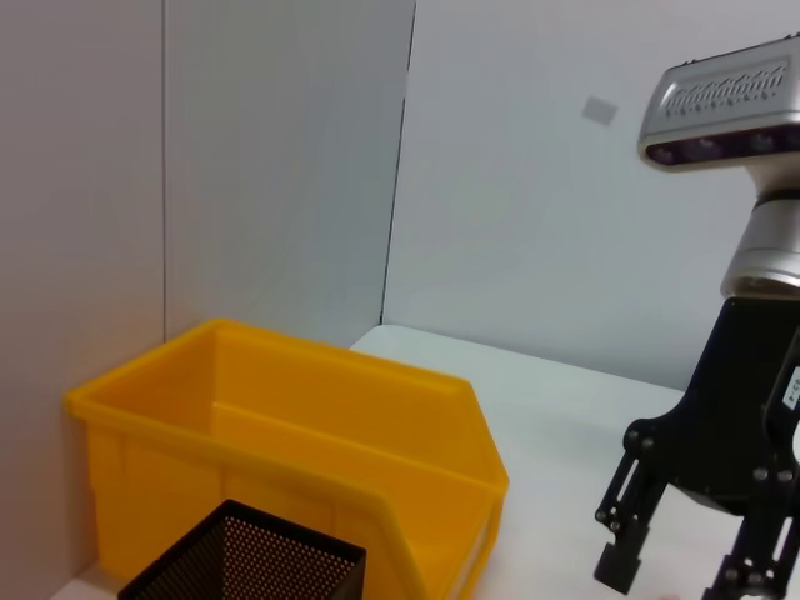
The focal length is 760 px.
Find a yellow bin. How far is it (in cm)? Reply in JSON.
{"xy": [368, 450], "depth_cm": 49.0}
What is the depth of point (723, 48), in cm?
69.9
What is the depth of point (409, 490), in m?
0.485
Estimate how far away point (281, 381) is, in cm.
50.1
